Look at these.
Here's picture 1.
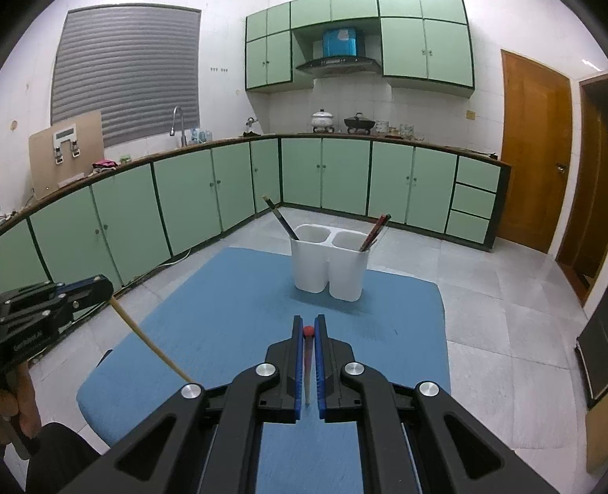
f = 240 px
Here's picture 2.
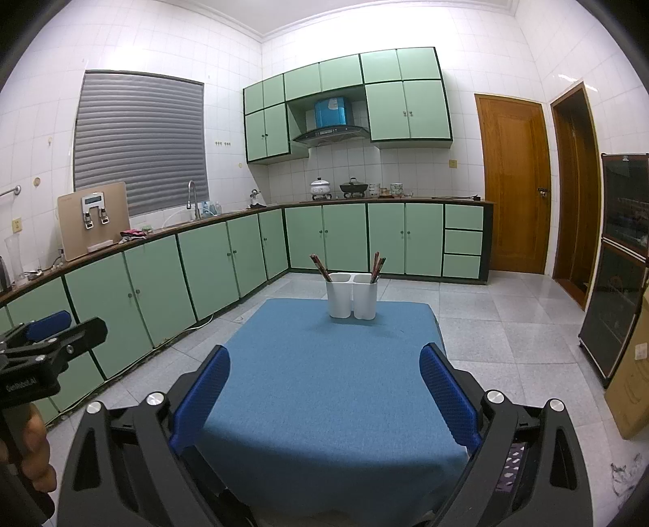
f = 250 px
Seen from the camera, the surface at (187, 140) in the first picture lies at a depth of 193 cm.
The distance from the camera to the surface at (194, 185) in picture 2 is 203 cm.
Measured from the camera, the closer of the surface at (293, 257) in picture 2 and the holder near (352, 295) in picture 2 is the holder near (352, 295) in picture 2.
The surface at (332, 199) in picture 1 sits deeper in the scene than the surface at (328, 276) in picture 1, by 183 cm.
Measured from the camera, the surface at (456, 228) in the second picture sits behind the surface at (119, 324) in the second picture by 89 cm.
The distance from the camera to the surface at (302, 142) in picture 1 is 220 cm.
